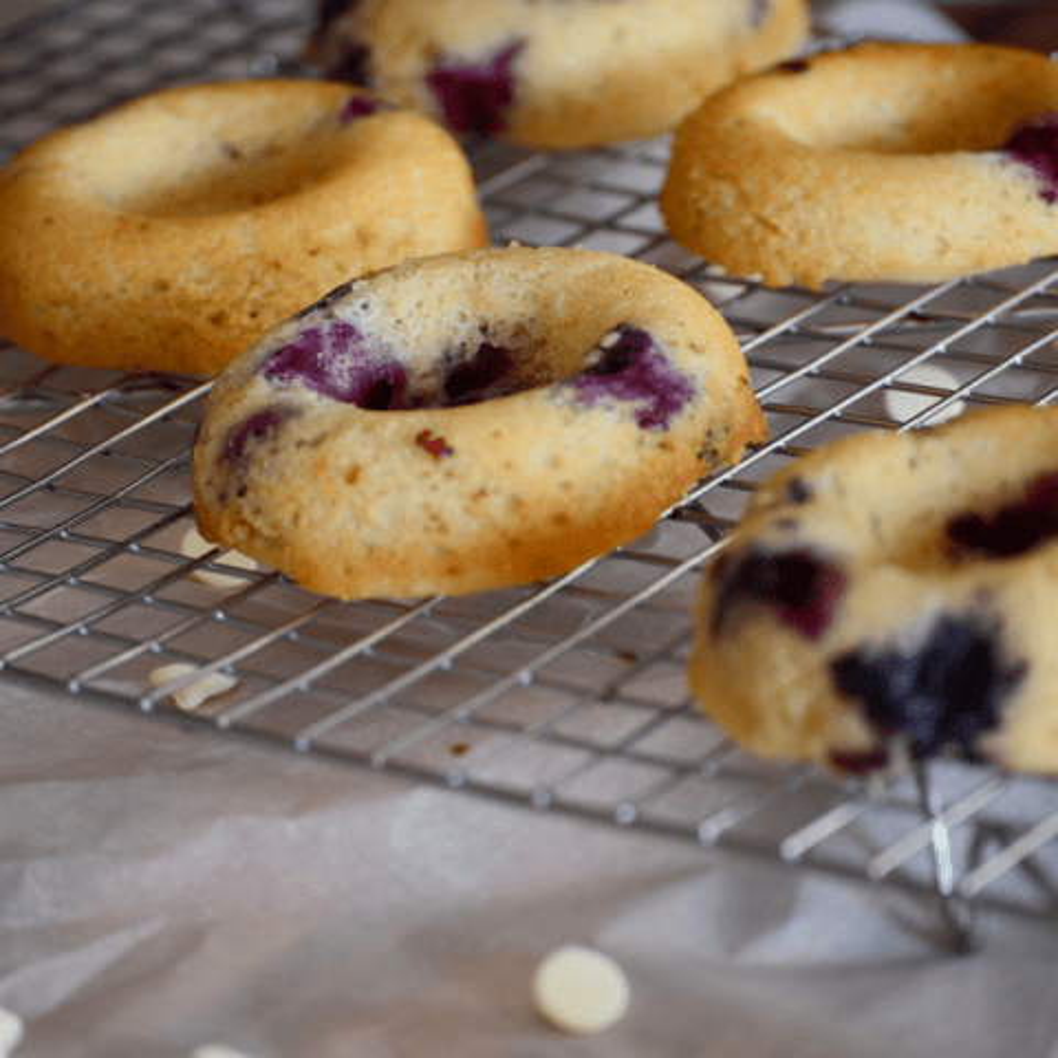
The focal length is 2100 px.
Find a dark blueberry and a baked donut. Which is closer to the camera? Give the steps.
Dark blueberry: pixel (933, 686), depth ≈ 22.0 cm
Baked donut: pixel (468, 424), depth ≈ 25.6 cm
Depths: 22.0 < 25.6
Closer: dark blueberry
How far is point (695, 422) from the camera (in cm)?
26.6
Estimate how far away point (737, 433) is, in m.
0.27
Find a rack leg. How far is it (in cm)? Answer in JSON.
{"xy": [944, 869], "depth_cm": 22.6}
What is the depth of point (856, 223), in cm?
30.6
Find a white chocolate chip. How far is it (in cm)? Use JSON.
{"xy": [580, 990], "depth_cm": 23.5}
